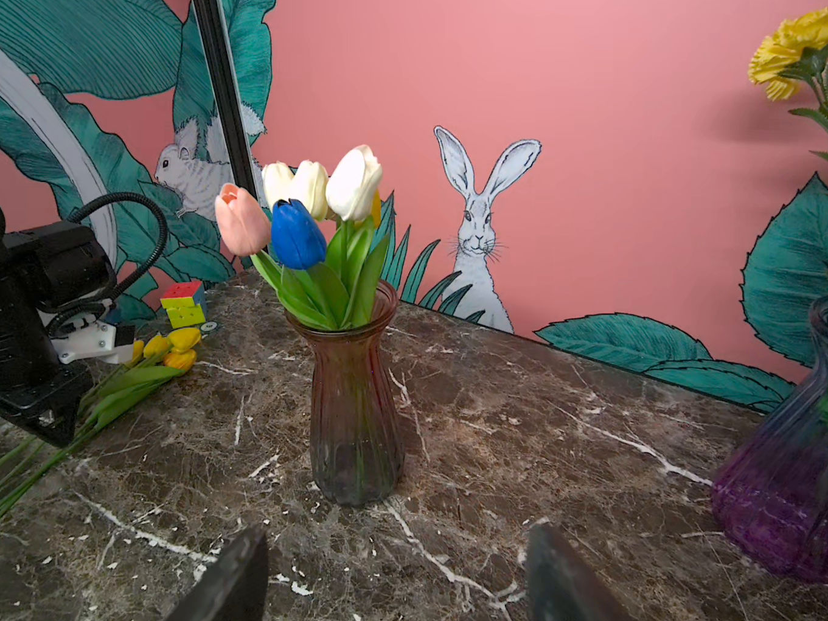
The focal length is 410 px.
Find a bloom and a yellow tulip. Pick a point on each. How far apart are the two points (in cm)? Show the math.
Bloom: pixel (243, 222), depth ≈ 27.2 cm
Yellow tulip: pixel (177, 359), depth ≈ 61.2 cm
Offset in the image plane ≈ 25.5 cm
Depth offset = 61.2 - 27.2 = 34.0 cm
Total distance = √(offset in the image plane² + depth offset²) = √(25.5² + 34.0²) = 42.5 cm
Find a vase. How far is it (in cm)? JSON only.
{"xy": [807, 489], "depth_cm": 33.6}
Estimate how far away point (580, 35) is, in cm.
49.8
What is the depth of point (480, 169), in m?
0.634
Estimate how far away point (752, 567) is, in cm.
37.3
